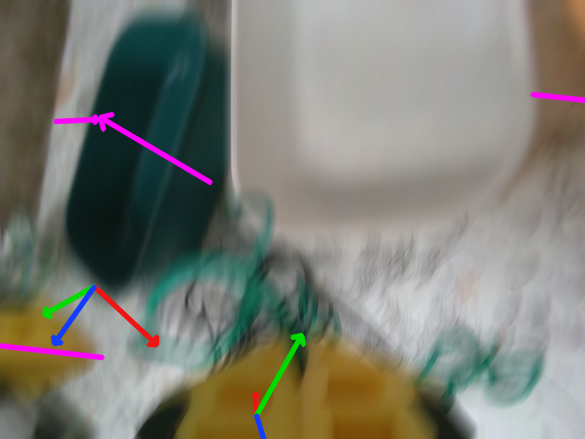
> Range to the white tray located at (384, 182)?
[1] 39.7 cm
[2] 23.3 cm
2
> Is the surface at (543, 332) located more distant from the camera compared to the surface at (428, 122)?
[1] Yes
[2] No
2
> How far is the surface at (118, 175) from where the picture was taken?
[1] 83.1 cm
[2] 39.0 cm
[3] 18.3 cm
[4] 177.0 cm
2
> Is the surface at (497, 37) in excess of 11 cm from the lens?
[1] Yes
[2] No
1
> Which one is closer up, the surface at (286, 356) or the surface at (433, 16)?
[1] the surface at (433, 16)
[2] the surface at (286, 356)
2
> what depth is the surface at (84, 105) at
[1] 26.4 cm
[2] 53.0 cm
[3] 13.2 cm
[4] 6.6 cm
2
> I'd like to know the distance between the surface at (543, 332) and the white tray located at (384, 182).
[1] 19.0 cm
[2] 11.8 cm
2
